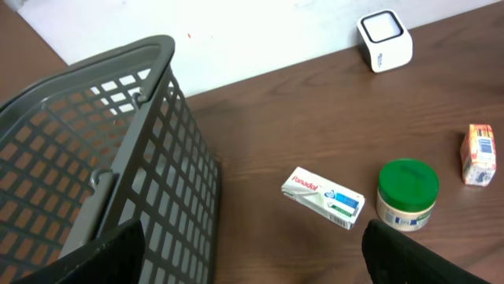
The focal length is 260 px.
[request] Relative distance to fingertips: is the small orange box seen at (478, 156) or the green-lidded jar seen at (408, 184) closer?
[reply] The green-lidded jar
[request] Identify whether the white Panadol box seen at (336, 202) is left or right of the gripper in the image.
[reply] Right
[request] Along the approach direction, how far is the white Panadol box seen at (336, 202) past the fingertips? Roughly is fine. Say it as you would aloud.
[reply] Two hundred twenty-nine millimetres
